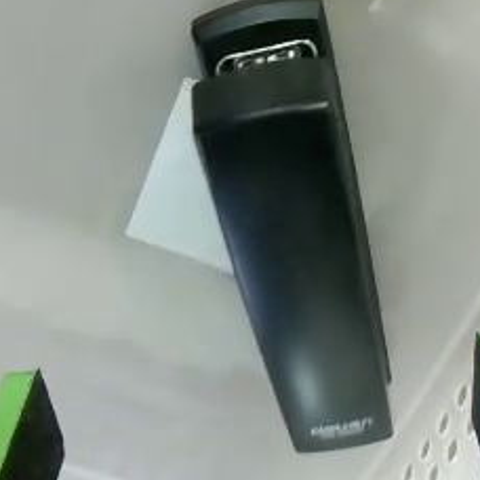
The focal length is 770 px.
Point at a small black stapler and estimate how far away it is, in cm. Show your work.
Position in the image: (289, 236)
Opposite edges: (224, 237), (362, 211)
Apparent size = √((362 − 224)² + (237 − 211)²) = 140 px
Real size ≈ 2.9 cm
Distance = focal length × real size / apparent size = 770 × 2.9 / 140 = 15.9 cm
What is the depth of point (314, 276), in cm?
16.1
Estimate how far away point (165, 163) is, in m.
0.21
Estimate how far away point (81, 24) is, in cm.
19.2
